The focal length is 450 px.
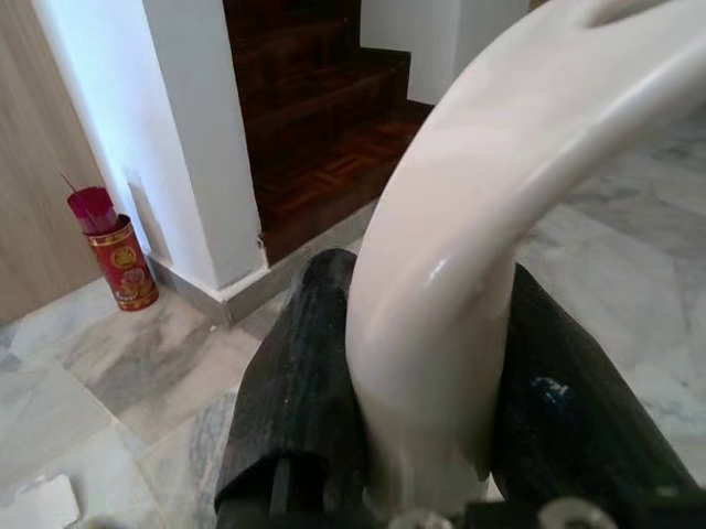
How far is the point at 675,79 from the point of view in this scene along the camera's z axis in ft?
0.17

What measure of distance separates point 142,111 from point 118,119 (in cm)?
10.6

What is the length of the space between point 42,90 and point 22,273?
415 millimetres

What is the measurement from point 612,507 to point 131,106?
0.96m

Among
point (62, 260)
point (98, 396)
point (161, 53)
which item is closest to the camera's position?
point (161, 53)

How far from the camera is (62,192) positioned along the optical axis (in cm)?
102.9

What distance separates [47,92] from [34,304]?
0.50 meters

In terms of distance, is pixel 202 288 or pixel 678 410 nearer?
pixel 678 410

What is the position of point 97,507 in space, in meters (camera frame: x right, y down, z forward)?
(-0.424, 0.407, 0.726)

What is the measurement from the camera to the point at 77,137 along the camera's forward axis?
39.98 inches

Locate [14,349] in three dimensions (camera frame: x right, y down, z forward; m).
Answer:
(-0.752, 0.198, 0.975)

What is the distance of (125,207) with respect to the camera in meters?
1.08

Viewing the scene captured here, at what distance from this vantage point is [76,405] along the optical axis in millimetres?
866

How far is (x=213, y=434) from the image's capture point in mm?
815

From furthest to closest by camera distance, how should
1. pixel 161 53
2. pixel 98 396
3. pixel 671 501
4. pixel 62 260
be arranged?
pixel 62 260 > pixel 98 396 > pixel 161 53 > pixel 671 501

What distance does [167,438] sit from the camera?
0.81m

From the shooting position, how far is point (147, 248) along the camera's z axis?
111.1 centimetres

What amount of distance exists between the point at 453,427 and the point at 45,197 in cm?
120.1

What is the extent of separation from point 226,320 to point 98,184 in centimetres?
48.1

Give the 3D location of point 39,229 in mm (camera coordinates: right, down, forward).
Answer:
(-732, -71, 1019)

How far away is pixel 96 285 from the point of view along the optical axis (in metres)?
1.14

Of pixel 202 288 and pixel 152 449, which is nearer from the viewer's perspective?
pixel 152 449

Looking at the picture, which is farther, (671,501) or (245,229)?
(245,229)
